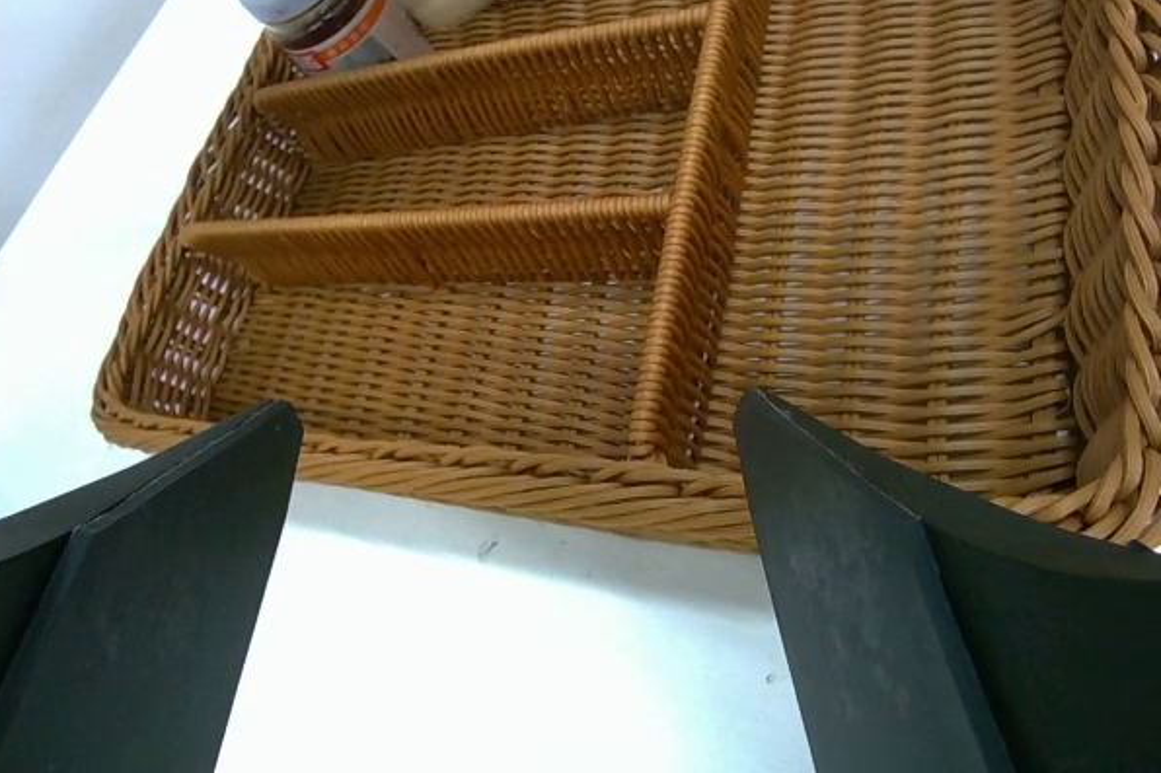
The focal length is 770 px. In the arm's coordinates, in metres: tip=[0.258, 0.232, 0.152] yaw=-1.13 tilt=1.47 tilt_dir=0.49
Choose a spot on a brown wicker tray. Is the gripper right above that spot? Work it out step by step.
Brown wicker tray: at (941, 285)
Spot straight below the gripper: (652, 519)
Gap right in the image ≈ 0.089 m
Gap up in the image ≈ 0.076 m
Image right, in the arm's axes = (cos(yaw), sin(yaw)) = (cos(-1.13), sin(-1.13)) = (0.427, -0.904)
Image up, in the arm's axes = (-sin(yaw), cos(yaw)) = (0.904, 0.427)
Move = gap right × image right + gap up × image up = 0.089 × (0.427, -0.904) + 0.076 × (0.904, 0.427) = (0.107, -0.048) m
Target = tip + move = (0.258, 0.232) + (0.107, -0.048) = (0.365, 0.184) m
Length of the move = √(0.107² + (-0.048)²) = 0.117 m
Lined up (within 0.02 m)? 0.117 ≥ 0.02, so no
